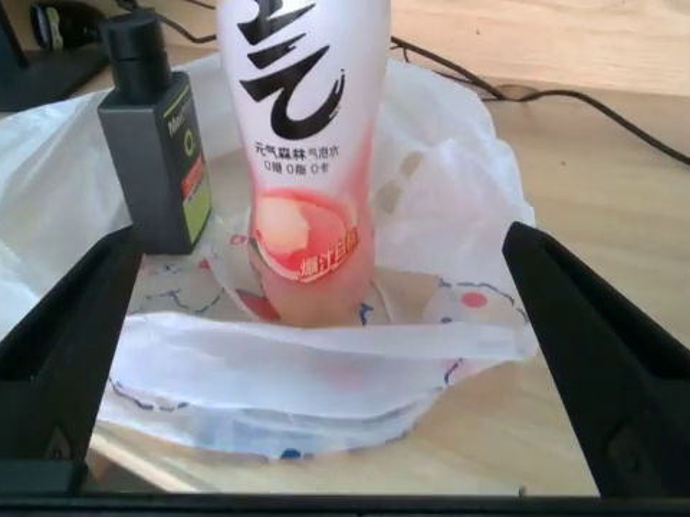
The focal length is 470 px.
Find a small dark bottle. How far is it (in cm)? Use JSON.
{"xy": [158, 144], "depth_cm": 24.8}
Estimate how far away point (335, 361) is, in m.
0.17
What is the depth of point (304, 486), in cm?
20.0
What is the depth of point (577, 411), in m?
0.09
